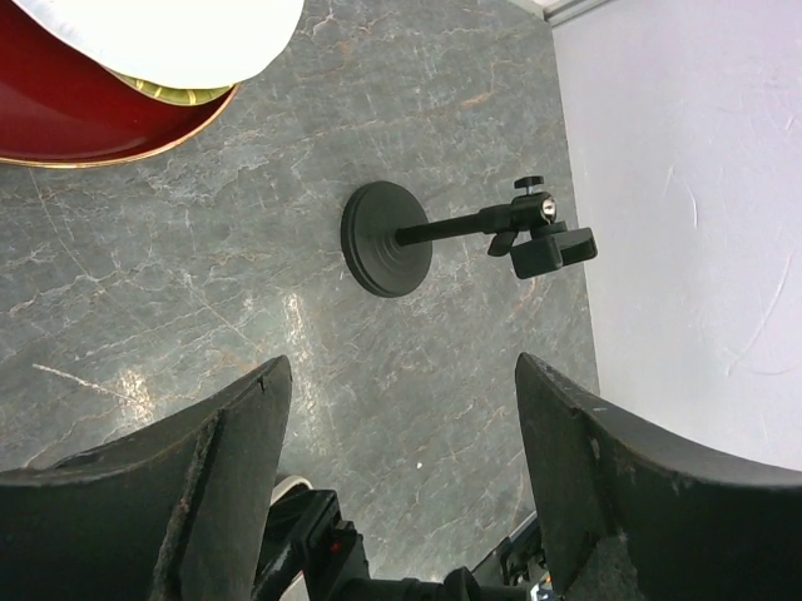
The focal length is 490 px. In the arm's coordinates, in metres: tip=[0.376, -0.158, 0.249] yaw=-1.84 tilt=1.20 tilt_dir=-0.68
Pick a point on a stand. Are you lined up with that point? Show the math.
Stand: at (389, 234)
Spot straight below the gripper: (141, 369)
Offset right in the image ≈ 0.202 m
Offset up in the image ≈ 0.125 m
Image right, in the arm's axes = (cos(yaw), sin(yaw)) = (cos(-1.84), sin(-1.84)) = (-0.266, -0.964)
Image up, in the arm's axes = (-sin(yaw), cos(yaw)) = (0.964, -0.266)
Move = offset right × image right + offset up × image up = 0.202 × (-0.266, -0.964) + 0.125 × (0.964, -0.266) = (0.067, -0.228) m
New position = tip + move = (0.376, -0.158) + (0.067, -0.228) = (0.443, -0.386) m
Distance to move = √(0.067² + (-0.228)²) = 0.238 m
Lined up (within 0.02 m)? 0.238 ≥ 0.02, so no
